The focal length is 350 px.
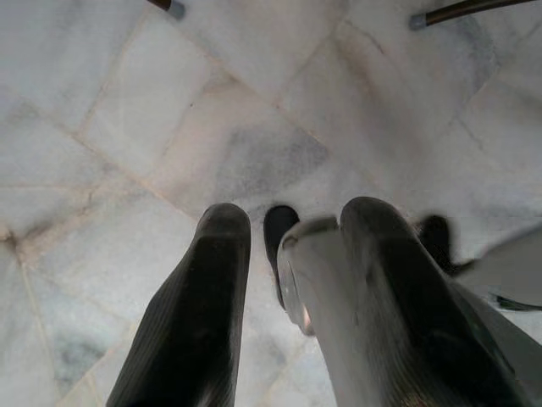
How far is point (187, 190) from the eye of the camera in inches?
23.26

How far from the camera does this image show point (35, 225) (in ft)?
1.878

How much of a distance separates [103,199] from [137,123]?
0.141 meters

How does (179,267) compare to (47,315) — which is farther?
(47,315)

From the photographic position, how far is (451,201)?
62.9cm

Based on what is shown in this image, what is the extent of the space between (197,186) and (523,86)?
61.5 cm

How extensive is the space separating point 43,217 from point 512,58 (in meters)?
0.868

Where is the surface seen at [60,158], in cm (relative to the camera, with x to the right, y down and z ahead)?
(-35.7, -7.4, 57.7)

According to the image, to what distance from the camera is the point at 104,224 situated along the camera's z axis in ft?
1.911

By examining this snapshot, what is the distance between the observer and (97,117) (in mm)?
581

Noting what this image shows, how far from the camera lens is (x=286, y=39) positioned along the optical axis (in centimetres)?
59.8

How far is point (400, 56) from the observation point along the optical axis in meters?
0.610

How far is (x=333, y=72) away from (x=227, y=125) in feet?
0.680

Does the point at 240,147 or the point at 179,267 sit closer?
the point at 179,267

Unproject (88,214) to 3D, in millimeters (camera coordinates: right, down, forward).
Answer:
(-312, 20, 580)

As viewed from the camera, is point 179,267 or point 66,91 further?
point 66,91

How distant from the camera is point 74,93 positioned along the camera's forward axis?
578 millimetres

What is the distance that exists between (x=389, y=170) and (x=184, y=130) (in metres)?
0.367

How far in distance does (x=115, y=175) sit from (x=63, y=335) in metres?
0.280

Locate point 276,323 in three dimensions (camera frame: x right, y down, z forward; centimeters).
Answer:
(0.5, 21.5, 61.6)

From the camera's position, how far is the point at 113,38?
582mm
